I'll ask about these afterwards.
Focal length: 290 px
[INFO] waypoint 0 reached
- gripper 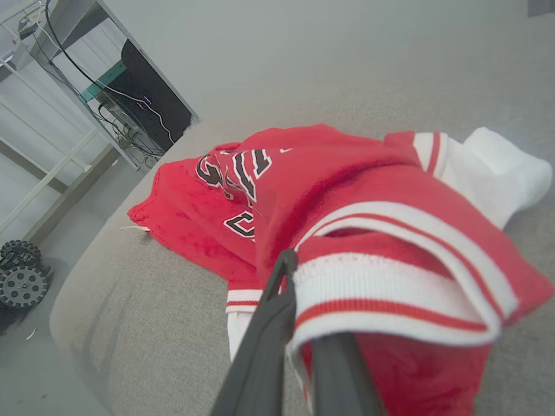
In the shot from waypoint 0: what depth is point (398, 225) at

8.0cm

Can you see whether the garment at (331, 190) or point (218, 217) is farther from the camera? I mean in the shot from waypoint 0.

Point (218, 217)

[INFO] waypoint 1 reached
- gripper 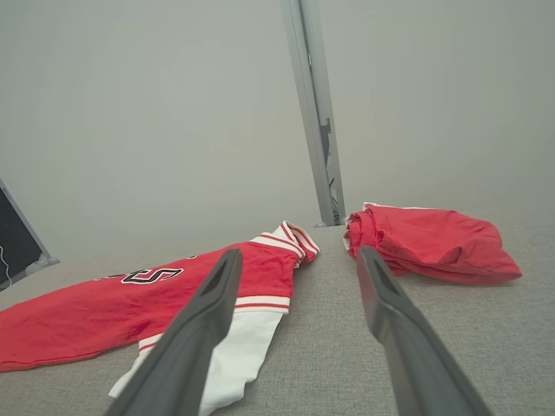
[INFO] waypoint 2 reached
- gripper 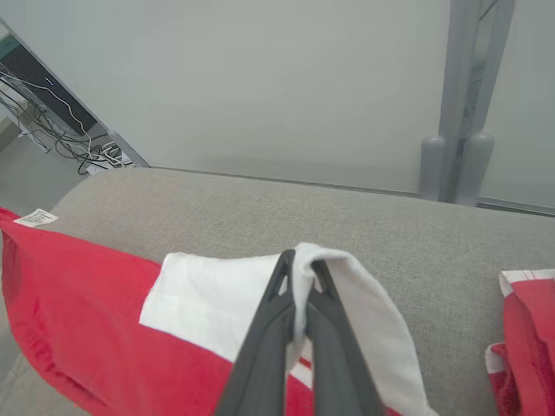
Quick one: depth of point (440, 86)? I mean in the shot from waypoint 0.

25.6cm

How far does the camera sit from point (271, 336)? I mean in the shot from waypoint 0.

6.5cm

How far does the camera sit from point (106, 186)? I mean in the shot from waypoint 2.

50.1cm

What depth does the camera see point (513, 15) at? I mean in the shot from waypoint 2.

30.9cm

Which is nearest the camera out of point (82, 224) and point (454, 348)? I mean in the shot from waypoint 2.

Point (454, 348)

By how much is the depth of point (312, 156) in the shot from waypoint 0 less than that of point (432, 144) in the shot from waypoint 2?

36.6cm

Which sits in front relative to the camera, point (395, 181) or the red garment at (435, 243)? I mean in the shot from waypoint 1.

The red garment at (435, 243)

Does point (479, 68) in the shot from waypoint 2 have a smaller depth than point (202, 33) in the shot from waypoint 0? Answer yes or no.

Yes

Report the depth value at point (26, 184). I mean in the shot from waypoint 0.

209.7cm

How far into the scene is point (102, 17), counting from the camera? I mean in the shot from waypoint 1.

66.3cm

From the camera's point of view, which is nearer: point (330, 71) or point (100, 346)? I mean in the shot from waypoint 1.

Point (100, 346)

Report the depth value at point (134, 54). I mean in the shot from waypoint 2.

63.4cm

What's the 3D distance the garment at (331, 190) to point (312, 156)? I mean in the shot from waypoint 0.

2.2cm

